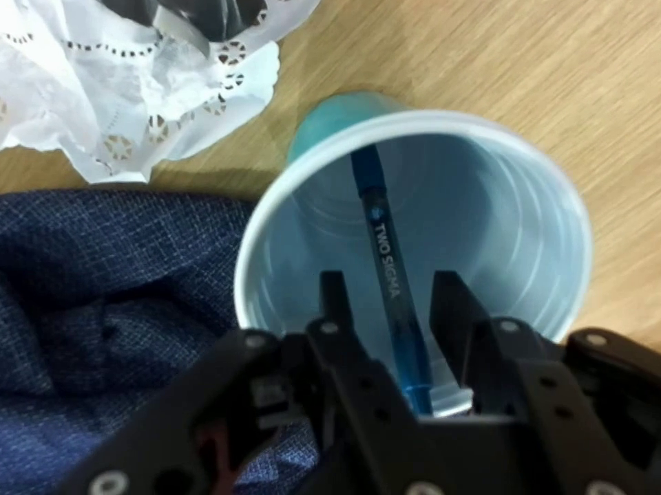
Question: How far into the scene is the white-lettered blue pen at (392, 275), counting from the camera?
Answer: about 18.3cm

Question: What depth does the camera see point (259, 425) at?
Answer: about 11.8cm

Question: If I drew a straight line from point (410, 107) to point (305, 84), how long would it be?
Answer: about 5.1cm

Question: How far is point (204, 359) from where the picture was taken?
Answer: about 11.1cm

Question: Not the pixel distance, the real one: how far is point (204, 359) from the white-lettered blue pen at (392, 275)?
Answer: about 8.9cm

